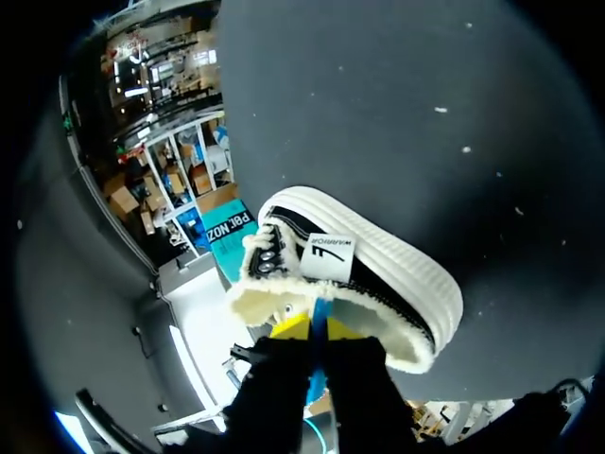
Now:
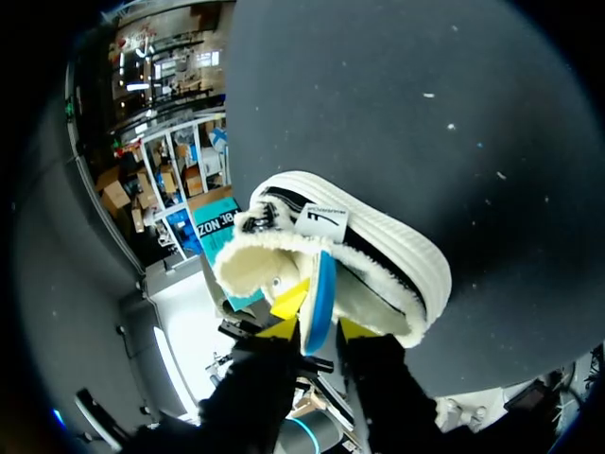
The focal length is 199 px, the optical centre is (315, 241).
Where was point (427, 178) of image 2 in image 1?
[438, 205]
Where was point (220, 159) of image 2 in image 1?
[226, 156]
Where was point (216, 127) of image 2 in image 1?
[219, 124]
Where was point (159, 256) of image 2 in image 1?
[171, 255]
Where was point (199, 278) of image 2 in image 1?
[213, 274]
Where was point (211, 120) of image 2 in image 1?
[213, 118]
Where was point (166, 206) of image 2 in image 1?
[176, 206]
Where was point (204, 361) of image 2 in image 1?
[221, 357]
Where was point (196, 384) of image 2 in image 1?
[213, 380]
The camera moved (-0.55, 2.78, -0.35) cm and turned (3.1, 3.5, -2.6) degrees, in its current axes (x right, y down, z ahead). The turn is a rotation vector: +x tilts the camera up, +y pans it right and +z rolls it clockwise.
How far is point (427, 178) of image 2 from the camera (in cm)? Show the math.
In image 1: (438, 205)
Lens distortion: too large to triangulate
Depth by eye ≈ 10.7 cm
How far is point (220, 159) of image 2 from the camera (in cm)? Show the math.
In image 1: (226, 156)
Lens distortion: too large to triangulate
Depth by eye ≈ 214.7 cm
